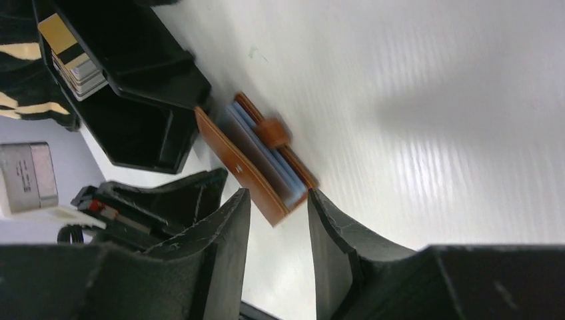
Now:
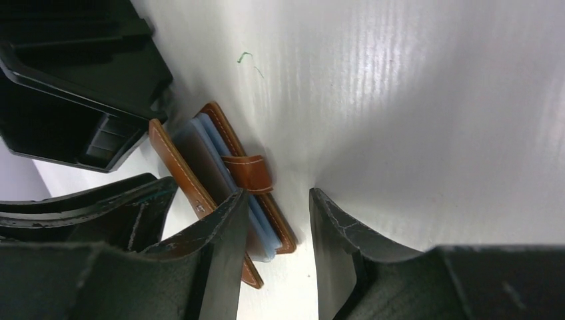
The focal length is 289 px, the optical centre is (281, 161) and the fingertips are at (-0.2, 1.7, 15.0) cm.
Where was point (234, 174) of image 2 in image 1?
[261, 137]
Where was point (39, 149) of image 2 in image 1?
[128, 162]
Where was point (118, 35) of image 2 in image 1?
[173, 61]
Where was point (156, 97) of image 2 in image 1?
[202, 102]
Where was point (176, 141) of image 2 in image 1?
[219, 124]
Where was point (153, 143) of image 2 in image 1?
[202, 133]
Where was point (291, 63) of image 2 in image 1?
[285, 47]
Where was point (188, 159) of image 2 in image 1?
[228, 135]
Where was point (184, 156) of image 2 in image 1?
[225, 133]
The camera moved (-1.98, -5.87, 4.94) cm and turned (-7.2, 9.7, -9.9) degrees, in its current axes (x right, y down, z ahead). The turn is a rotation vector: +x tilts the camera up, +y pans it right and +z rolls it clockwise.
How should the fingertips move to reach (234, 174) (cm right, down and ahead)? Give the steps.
In image 1: (261, 137)
Lens distortion: small
Corrected for the turn = (261, 137) rotated by (7.2, -9.7, 9.9) degrees = (218, 91)
Parallax in y = 91 − 174 = -83 px
Pixels from centre = 91 − 161 = -70 px
Depth = (focal length × move down − pixels from centre × move ahead) ÷ parallax = (289 × (-5.87) − (-70) × 4.94) ÷ (-83) = (-1696.43 − (-345.8)) ÷ (-83) = -1350.63 ÷ (-83) = 16.3 cm
Right of the camera = (x − centre x) × depth ÷ focal length = (234 − 281) × 16.3 ÷ 289 = -2.7 cm
Down from the camera = (y − centre y) × depth ÷ focal length = (174 − 161) × 16.3 ÷ 289 = 0.7 cm
Offset = (right, down, depth) − fingertips = (-2.7, 0.7, 16.3) − (-0.2, 1.7, 15.0) = (-2.5, -1.0, 1.3) cm
Between the fingers? no
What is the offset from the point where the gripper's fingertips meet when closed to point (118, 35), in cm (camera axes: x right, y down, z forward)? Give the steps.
In image 1: (173, 61)
Lens distortion: small
Corrected for the turn = (173, 61) rotated by (7.2, -9.7, 9.9) degrees = (130, -17)
Parallax in y = -17 − 35 = -52 px
Pixels from centre = -17 − 161 = -178 px
Depth = (focal length × move down − pixels from centre × move ahead) ÷ parallax = (289 × (-5.87) − (-178) × 4.94) ÷ (-52) = (-1696.43 − (-879.32)) ÷ (-52) = -817.11 ÷ (-52) = 15.7 cm
Right of the camera = (x − centre x) × depth ÷ focal length = (118 − 281) × 15.7 ÷ 289 = -8.9 cm
Down from the camera = (y − centre y) × depth ÷ focal length = (35 − 161) × 15.7 ÷ 289 = -6.8 cm
Offset = (right, down, depth) − fingertips = (-8.9, -6.8, 15.7) − (-0.2, 1.7, 15.0) = (-8.7, -8.5, 0.7) cm
Between the fingers? no
